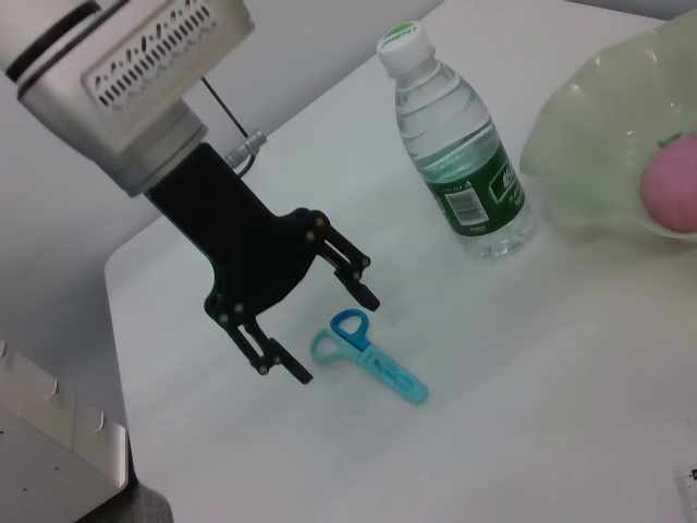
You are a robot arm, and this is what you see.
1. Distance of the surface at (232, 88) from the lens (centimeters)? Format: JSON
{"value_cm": 83.5}
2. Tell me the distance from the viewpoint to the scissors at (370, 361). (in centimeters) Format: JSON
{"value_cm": 47.0}
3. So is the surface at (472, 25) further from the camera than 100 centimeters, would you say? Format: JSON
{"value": false}
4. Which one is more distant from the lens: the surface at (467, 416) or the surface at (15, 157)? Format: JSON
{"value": "surface at (15, 157)"}
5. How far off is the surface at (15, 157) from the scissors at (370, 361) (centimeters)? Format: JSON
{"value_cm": 52.2}
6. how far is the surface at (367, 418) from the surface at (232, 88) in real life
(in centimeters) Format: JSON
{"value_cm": 53.3}
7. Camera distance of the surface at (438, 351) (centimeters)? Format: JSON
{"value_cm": 45.6}
